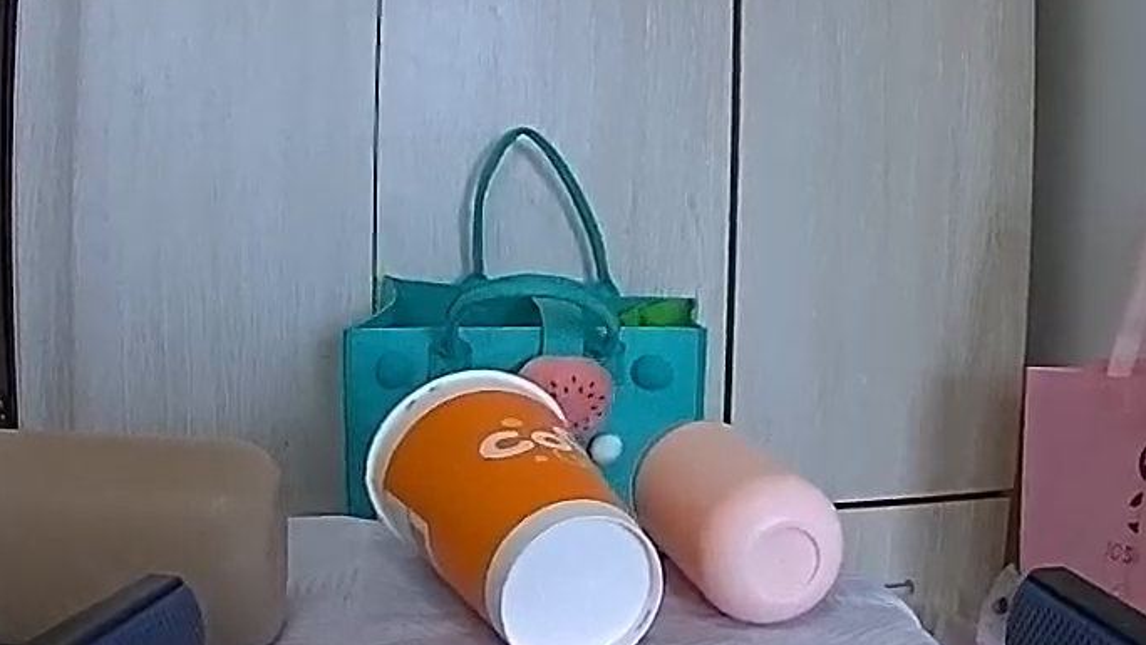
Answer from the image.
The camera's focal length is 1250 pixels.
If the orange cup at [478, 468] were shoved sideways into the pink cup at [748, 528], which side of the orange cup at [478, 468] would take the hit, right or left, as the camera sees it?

Right

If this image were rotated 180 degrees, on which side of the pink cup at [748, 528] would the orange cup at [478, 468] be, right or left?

Right

